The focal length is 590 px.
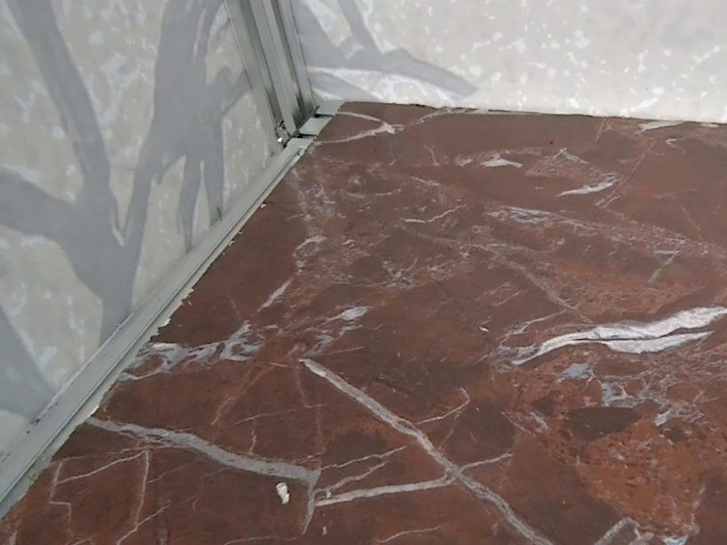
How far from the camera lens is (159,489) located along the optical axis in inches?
9.15

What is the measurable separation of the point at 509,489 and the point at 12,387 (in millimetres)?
262

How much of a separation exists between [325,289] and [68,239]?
15.1 centimetres

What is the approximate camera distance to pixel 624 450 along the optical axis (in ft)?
0.654

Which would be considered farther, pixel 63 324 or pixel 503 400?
pixel 63 324

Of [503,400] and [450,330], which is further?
[450,330]

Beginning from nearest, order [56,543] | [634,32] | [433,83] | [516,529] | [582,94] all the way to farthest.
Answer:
[516,529], [56,543], [634,32], [582,94], [433,83]

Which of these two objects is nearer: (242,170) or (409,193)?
(409,193)

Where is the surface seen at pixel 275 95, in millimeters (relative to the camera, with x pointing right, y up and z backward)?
(-59, 120, -488)

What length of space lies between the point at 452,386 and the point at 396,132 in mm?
214

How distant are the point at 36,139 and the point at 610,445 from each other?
0.311 m

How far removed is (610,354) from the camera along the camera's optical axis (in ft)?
0.768

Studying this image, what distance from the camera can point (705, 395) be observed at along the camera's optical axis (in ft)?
0.684

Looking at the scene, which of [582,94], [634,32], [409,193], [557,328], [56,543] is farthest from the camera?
[582,94]

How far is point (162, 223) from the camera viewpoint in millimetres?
420

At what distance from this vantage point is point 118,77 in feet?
1.276

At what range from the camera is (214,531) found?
0.214 m

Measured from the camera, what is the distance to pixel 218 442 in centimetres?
24.4

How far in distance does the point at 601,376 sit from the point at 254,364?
14.9cm

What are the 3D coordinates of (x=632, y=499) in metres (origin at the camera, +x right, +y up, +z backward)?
(0.093, -0.073, -0.185)

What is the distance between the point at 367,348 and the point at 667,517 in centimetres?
13.9

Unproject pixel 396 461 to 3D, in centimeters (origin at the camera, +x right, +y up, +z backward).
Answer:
(1.3, -6.7, -21.9)

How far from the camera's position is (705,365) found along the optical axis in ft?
0.719
